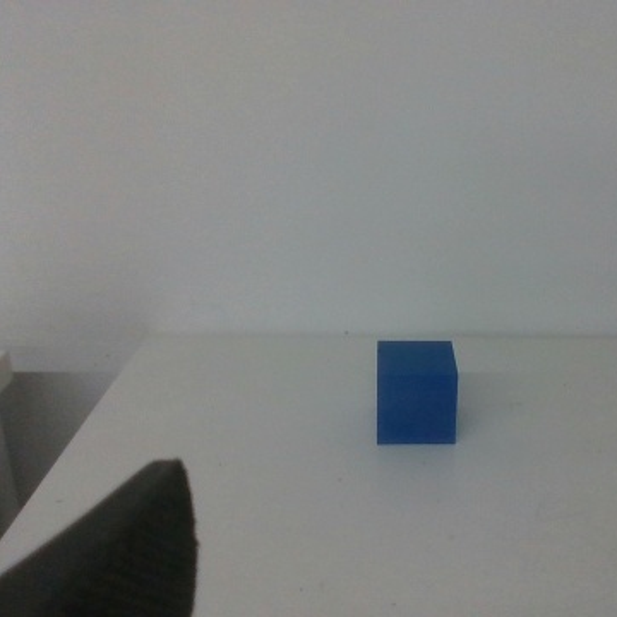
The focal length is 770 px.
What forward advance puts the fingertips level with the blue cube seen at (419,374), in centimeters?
32.6 centimeters.

